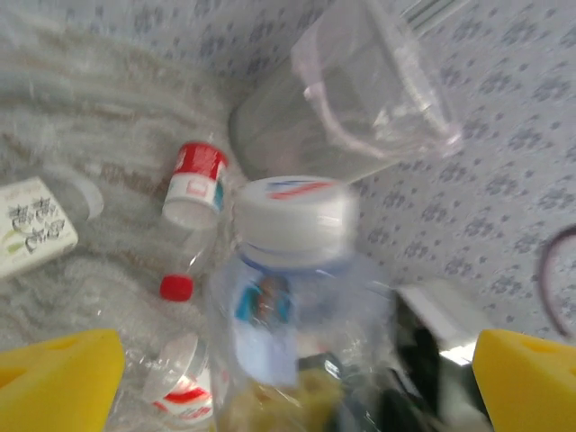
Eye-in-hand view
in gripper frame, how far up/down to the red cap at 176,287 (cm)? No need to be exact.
14 down
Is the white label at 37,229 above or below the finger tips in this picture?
above
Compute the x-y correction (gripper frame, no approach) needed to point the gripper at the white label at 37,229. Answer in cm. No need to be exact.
20 to the left and 5 down
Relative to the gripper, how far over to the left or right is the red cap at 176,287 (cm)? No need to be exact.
12 to the left
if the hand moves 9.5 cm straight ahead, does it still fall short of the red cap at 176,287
yes
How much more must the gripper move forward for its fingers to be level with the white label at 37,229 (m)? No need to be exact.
0.17
